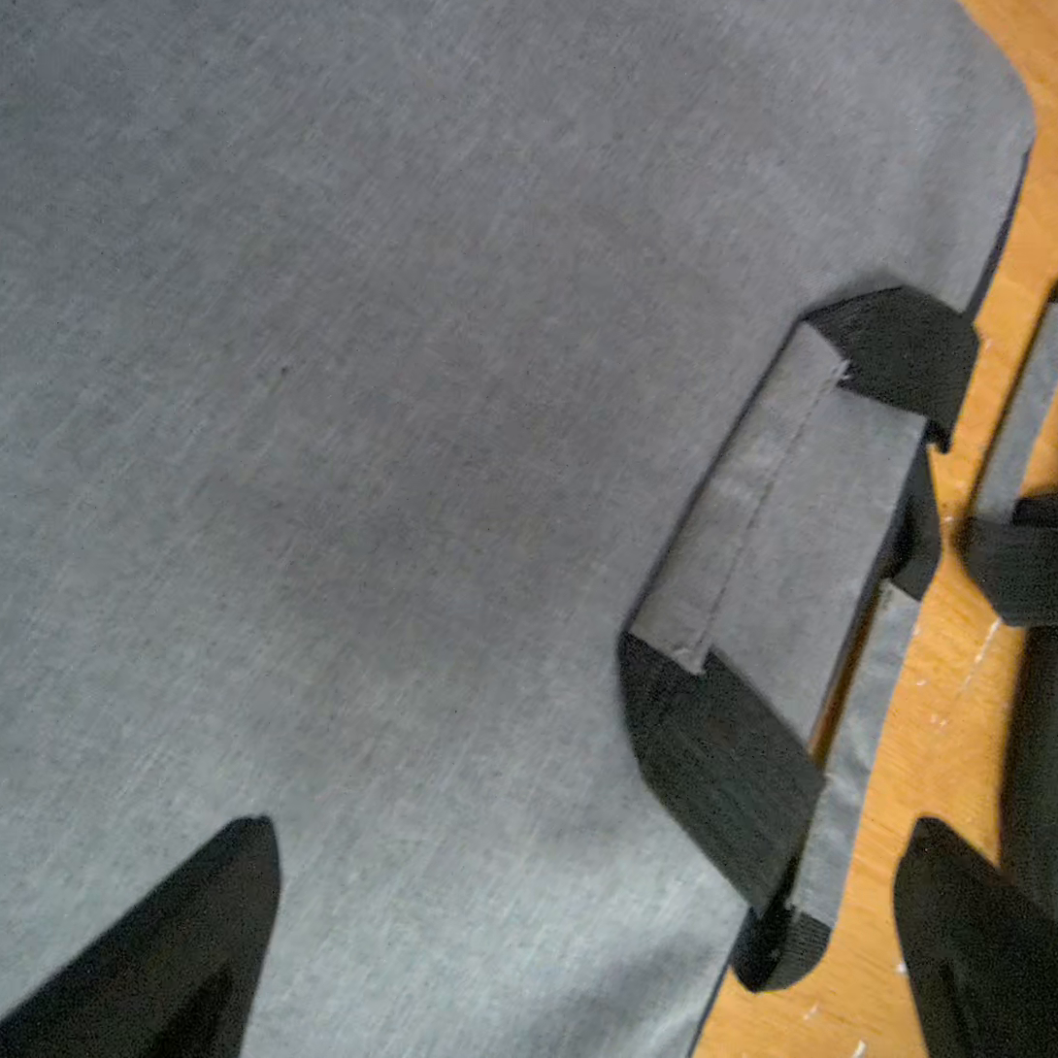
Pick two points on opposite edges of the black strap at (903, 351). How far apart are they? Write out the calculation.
True size ≈ 4.9 cm
Edges: (829, 305), (966, 390)
Size in pixels = √((966 - 829)² + (390 - 305)²) = 161 px
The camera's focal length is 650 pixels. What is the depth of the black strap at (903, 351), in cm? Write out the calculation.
Distance = focal length · true size / size in pixels = 650 · 4.9 / 161 = 19.8 cm
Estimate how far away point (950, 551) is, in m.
0.25
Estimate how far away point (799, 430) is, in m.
0.18
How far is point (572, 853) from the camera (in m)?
0.15
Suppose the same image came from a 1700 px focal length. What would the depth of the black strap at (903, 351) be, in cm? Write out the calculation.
Distance = focal length · true size / size in pixels = 1700 · 4.9 / 161 = 51.7 cm
